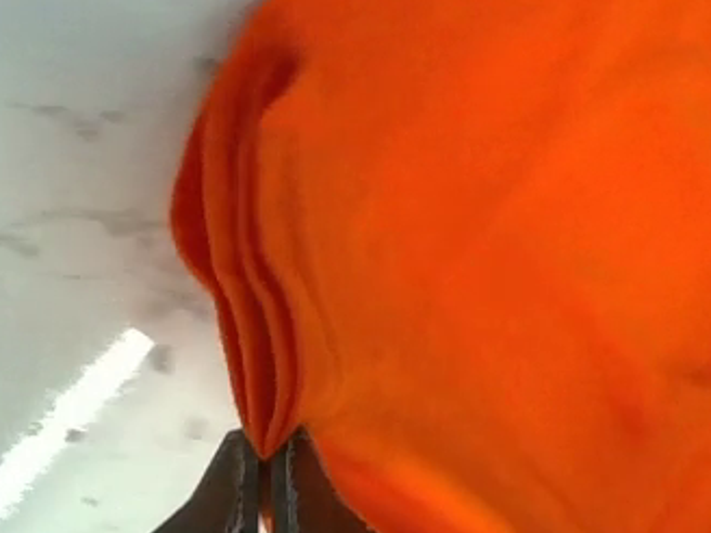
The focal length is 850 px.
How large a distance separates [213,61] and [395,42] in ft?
0.187

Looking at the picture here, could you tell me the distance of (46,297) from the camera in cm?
21.4

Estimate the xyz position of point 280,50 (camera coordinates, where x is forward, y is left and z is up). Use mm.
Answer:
(224, 20, 56)

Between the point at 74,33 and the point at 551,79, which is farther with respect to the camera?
the point at 551,79

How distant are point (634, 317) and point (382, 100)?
18.6 centimetres

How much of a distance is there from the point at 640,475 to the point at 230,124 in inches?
12.38

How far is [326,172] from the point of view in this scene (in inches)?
9.66

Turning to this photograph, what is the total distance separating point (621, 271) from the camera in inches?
14.28

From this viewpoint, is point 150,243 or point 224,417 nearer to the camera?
point 150,243

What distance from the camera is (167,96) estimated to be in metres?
0.213

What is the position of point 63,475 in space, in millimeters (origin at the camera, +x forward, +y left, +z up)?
(240, 86, -62)

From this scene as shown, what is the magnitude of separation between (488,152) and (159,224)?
0.117 meters

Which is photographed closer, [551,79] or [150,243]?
[150,243]

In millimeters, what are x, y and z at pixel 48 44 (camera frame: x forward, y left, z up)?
(190, 69, 50)

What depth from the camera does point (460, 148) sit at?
0.279m

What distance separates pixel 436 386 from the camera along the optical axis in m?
0.306

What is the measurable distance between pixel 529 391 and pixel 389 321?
9.9 centimetres

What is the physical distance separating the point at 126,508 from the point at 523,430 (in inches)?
6.73

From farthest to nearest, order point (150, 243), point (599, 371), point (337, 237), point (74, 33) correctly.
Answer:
point (599, 371) → point (337, 237) → point (150, 243) → point (74, 33)

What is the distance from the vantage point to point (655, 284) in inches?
15.10

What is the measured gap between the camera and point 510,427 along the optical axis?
0.346 m

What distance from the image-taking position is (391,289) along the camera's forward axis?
27.7cm

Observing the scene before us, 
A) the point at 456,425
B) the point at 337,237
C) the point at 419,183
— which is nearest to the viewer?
the point at 337,237
